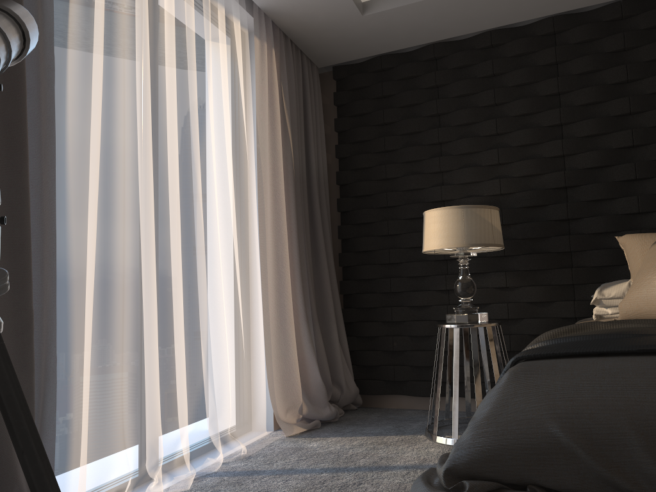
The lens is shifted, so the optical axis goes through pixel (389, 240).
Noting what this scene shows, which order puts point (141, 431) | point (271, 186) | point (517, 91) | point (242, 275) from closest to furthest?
point (141, 431) → point (242, 275) → point (271, 186) → point (517, 91)

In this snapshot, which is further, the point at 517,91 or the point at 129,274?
the point at 517,91

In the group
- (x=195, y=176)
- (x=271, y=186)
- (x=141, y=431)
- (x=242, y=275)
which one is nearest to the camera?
(x=141, y=431)

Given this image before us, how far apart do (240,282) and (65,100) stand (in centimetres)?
136

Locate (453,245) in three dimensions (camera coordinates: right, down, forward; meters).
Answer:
(0.34, 0.03, 2.99)

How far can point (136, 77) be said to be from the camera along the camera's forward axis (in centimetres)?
226

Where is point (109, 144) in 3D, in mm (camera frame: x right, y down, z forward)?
(-1052, -360, 2117)

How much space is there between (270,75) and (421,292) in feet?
5.52

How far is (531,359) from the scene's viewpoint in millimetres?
1666

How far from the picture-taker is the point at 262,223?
10.6 ft

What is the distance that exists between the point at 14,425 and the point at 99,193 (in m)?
1.44

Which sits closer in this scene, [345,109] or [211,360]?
[211,360]

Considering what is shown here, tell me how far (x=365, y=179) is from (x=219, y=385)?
6.11 feet

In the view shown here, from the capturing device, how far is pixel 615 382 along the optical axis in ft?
4.47

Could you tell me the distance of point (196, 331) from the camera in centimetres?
255

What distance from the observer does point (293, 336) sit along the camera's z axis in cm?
330

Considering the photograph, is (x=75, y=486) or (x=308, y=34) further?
(x=308, y=34)

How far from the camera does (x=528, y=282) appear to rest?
353cm

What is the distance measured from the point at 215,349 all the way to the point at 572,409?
190 centimetres

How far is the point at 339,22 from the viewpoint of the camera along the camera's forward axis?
11.7 ft

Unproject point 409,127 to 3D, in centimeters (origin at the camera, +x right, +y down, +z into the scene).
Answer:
(14, -78, 390)

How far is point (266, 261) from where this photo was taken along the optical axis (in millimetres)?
3243

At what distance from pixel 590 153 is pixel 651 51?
26.7 inches
